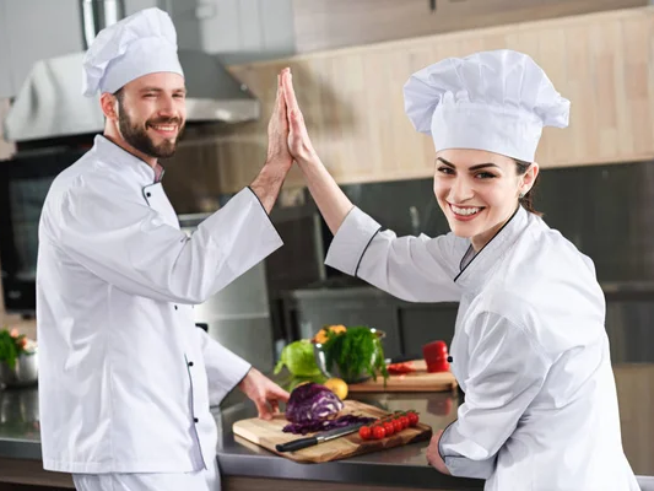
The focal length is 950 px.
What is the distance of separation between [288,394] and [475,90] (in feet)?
3.23

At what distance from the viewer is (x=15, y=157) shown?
5.08 meters

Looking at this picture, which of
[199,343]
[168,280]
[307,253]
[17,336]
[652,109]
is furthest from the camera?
[307,253]

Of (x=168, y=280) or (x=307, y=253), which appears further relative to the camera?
(x=307, y=253)

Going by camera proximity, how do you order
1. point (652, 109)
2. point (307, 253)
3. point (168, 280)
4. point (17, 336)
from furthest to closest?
point (307, 253) > point (652, 109) > point (17, 336) > point (168, 280)

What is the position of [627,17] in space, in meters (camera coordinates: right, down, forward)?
(1.32, -1.00, 4.17)

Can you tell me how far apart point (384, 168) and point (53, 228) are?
9.38ft

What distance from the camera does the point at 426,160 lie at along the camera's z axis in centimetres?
460

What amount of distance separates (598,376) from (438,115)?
52 cm

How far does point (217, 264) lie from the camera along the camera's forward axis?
6.21ft

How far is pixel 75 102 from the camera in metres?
4.72

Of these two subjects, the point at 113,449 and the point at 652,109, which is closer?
the point at 113,449

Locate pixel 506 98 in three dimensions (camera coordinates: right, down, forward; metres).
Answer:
(0.30, -0.25, 1.61)

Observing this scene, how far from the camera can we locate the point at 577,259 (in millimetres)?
1664

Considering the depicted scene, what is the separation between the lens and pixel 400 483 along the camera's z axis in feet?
6.02

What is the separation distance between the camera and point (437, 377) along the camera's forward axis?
2422 millimetres

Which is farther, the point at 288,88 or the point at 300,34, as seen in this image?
the point at 300,34

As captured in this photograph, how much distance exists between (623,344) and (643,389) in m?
1.94

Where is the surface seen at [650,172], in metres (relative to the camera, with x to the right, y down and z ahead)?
(1.54, -0.35, 4.51)

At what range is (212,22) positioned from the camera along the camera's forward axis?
17.0 feet

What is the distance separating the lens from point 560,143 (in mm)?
4338

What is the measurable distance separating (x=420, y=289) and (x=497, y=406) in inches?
21.3

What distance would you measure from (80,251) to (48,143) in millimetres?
3564
